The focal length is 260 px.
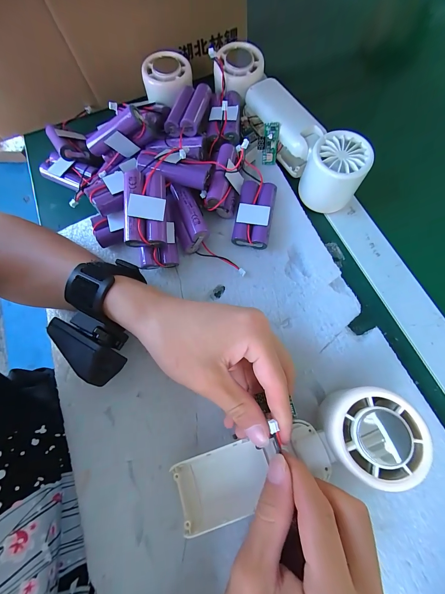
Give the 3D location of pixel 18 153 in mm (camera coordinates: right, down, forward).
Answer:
(-1006, -705, 1266)

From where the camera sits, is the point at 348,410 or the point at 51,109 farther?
the point at 51,109

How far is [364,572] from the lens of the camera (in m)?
0.117

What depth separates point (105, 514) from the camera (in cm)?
19.2

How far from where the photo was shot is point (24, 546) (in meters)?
0.182

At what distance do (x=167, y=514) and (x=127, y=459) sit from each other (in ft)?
0.164

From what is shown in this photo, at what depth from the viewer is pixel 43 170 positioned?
0.310m

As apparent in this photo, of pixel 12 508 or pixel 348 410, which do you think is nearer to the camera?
pixel 348 410

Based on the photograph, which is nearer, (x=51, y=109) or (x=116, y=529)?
(x=116, y=529)

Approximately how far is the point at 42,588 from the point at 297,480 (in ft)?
0.618

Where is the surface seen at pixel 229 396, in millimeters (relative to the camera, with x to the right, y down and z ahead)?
(4, 63, 162)

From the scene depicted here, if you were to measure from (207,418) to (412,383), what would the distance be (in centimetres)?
17.1

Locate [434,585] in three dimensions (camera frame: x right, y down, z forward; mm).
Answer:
(139, 189, 169)

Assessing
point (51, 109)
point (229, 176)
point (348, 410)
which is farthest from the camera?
point (51, 109)

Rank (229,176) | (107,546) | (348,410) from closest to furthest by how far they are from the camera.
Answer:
(348,410) → (107,546) → (229,176)

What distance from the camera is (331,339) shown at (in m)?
0.225

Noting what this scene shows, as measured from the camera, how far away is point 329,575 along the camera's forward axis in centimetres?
11.3

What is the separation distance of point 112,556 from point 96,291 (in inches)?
7.51

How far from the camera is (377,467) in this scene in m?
0.150

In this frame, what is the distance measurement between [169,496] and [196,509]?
27 millimetres

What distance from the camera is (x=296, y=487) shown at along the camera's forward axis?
145 millimetres

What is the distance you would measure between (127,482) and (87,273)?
0.164 metres

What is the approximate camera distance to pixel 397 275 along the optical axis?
0.818ft
